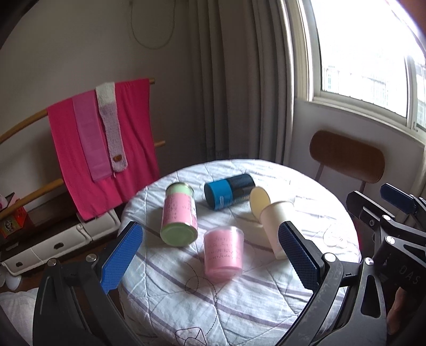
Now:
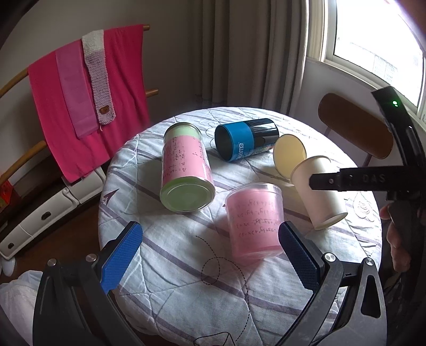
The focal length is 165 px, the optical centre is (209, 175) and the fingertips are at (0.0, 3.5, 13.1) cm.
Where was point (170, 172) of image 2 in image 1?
[167, 219]
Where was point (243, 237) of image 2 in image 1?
[210, 260]
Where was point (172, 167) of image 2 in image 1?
[168, 215]
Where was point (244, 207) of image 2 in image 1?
[212, 241]
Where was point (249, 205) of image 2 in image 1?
[215, 240]
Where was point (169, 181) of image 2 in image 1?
[166, 224]
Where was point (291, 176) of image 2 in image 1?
[259, 219]
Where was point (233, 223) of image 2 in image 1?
[205, 252]
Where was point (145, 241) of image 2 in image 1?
[149, 264]
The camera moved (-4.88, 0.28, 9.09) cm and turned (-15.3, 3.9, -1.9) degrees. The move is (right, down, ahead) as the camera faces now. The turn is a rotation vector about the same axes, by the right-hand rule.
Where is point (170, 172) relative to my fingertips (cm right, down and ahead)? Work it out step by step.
Match in image 1: (167, 219)
Lens distortion: too large to triangulate
Depth by eye: about 18.3 cm
Right of the camera = (x - centre x) * depth / focal length = (170 - 209) * 18.3 / 165 = -4.3 cm
Down from the camera = (y - centre y) * depth / focal length = (172 - 175) * 18.3 / 165 = -0.3 cm
Offset = (right, down, depth) - fingertips = (-4.3, -0.3, 18.3) - (0.0, 3.5, 13.1) = (-4.3, -3.8, 5.2) cm
If I closed now, would that point be between the fingertips? no
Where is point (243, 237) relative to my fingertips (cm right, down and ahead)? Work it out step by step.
Match in image 1: (210, 260)
Lens distortion: small
Corrected for the turn = (210, 260) rotated by (15.3, -3.9, 1.9) degrees = (197, 210)
Disparity in x = 197 - 243 = -46 px
Pixels from centre = 197 - 209 = -12 px
Depth = (focal length * move right - pixels from centre * move ahead) / disparity = (165 * (-4.88) - (-12) * 9.09) / (-46) = (-805.2 - (-109.08)) / (-46) = -696.12 / (-46) = 15.1 cm
Right of the camera: about 3.4 cm
Down from the camera: about 6.0 cm
Offset = (right, down, depth) - fingertips = (3.4, 6.0, 15.1) - (0.0, 3.5, 13.1) = (3.4, 2.5, 2.0) cm
If I closed now, would that point be between the fingertips? no
